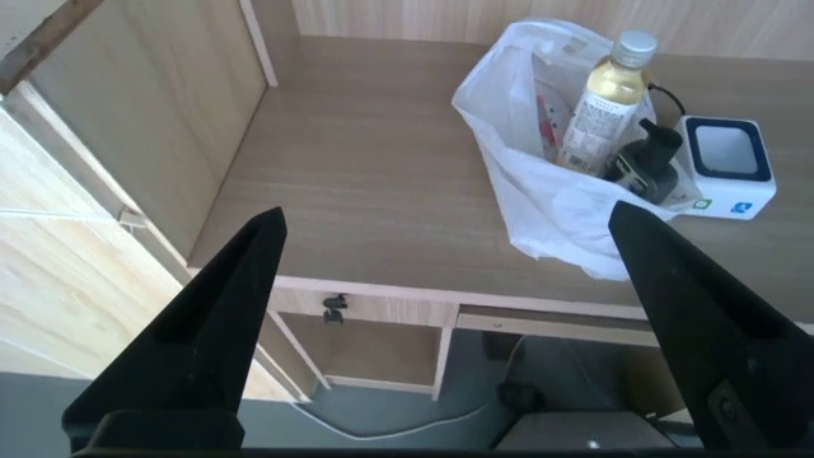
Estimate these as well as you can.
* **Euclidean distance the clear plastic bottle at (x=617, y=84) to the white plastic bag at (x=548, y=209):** 15.2 centimetres
